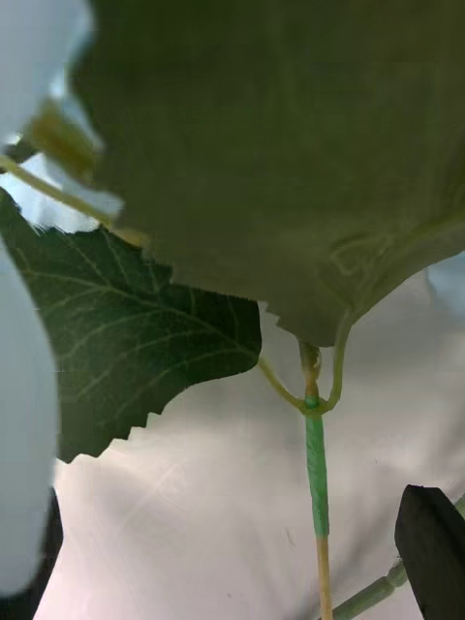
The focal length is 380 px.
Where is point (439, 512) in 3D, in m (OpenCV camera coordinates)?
(0.047, 0.046, 0.085)

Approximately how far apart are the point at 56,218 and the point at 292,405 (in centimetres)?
9.3

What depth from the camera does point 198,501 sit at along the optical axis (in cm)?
13.6

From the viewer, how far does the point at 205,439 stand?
129 millimetres

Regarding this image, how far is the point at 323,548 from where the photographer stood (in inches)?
5.35

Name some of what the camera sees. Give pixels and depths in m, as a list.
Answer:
- green stem [316,475]: 0.129 m

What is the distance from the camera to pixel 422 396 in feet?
0.39

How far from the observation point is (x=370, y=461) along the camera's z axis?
12.6 centimetres

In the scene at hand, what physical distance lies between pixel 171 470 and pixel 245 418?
33 mm

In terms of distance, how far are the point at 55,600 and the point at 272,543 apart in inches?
3.70

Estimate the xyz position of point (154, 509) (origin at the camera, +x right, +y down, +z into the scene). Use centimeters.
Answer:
(-2.8, 7.3, 13.8)

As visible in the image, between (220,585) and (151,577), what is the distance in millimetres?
27

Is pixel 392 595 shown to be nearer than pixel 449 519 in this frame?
No

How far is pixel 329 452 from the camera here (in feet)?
0.41

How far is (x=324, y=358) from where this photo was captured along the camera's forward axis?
0.388 ft

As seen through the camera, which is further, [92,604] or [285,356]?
[92,604]

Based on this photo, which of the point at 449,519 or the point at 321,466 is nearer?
the point at 449,519

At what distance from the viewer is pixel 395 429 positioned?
0.12 m
